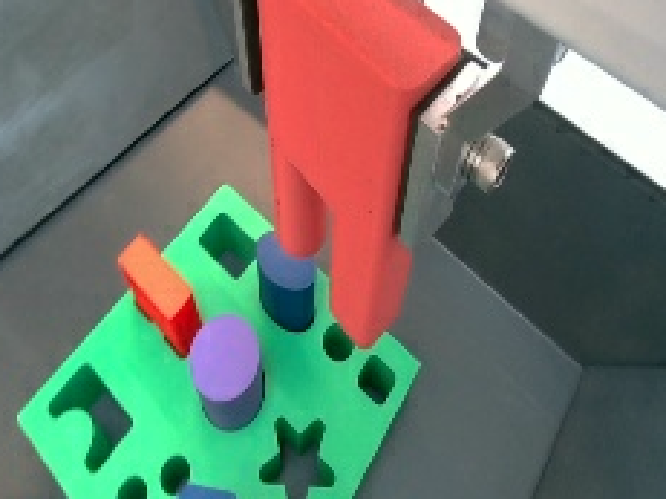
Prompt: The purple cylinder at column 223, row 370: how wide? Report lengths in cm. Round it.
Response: 5 cm or so.

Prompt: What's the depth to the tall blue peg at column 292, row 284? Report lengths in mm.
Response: The depth is 349 mm.

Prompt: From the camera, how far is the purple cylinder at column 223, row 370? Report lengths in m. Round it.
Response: Looks like 0.32 m.

